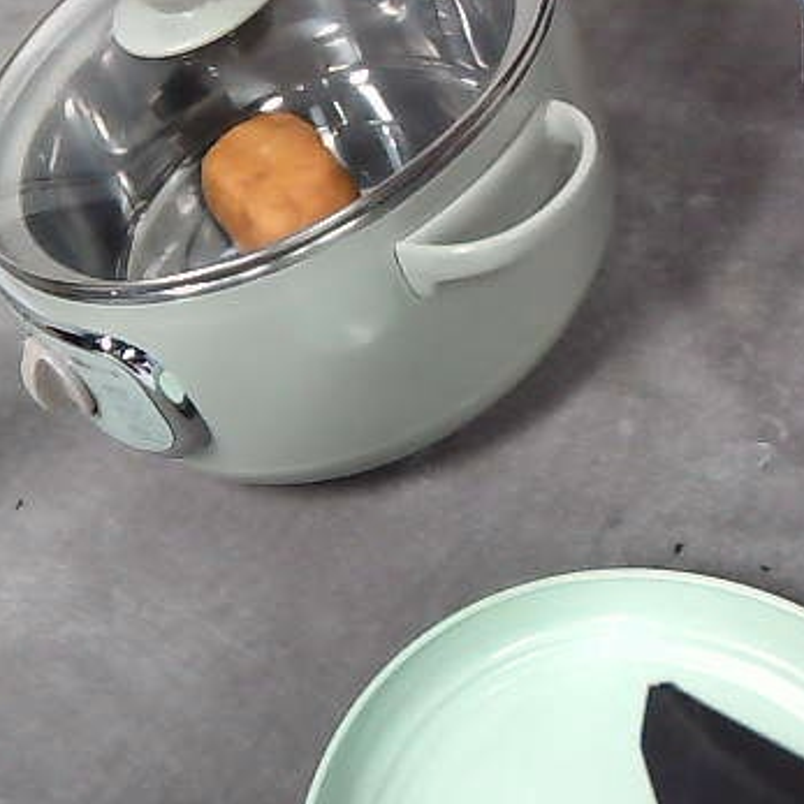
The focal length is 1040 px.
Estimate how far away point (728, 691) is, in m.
0.33
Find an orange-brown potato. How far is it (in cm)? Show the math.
Location: (272, 181)
Opposite edges: (209, 209), (326, 147)
Size in the image = sqrt((326 - 209)**2 + (209 - 147)**2) = 132 px
Real size ~ 5.6 cm
Depth = focal length * real size / size in the image = 1040 * 5.6 / 132 = 44.1 cm
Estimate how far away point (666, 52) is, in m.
0.50
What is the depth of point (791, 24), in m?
0.48
